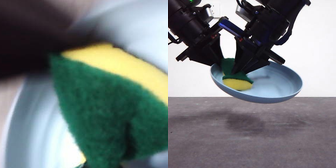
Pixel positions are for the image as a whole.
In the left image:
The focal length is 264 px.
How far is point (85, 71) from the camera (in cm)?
14.1
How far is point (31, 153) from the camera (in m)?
0.217
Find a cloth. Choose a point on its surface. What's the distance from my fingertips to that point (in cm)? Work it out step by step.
Where the fingertips would meet: pixel (100, 165), depth ≈ 13.4 cm
Cloth: pixel (120, 109), depth ≈ 13.7 cm
Forward = object depth − fingertip depth = 13.7 − 13.4 = 0.3 cm
Right of the fingertips ≈ 1.0 cm
Down from the fingertips ≈ -2.8 cm
Distance = √(forward² + right² + down²) = √(0.3² + 1.0² + (-2.8)²) = 3.0 cm
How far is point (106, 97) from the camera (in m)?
0.134
